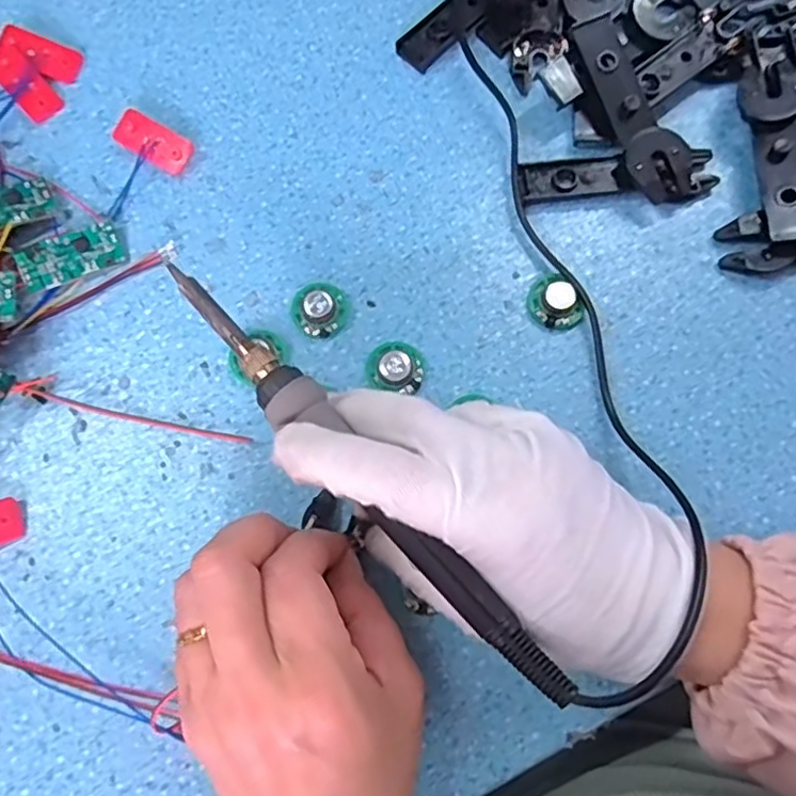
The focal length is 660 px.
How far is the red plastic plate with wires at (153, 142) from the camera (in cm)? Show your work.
Edge pixels: (117, 122), (189, 162)
Physical span: about 4.0 cm
Span in the image = sqrt((189 - 117)^2 + (162 - 122)^2) = 82 px
Depth = focal length * physical span / span in the image = 660 * 4.0 / 82 = 32.2 cm
